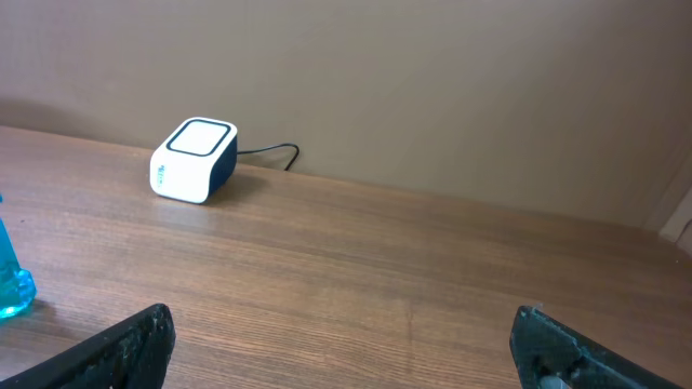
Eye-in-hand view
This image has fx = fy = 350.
Sideways, where's the blue bottle compared to the fingertips?
265 millimetres left
Along the line the hand is pointing, how far ahead of the fingertips does the blue bottle lie?
~152 millimetres
